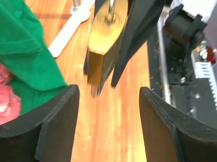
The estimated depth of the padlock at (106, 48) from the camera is 4.4 inches.
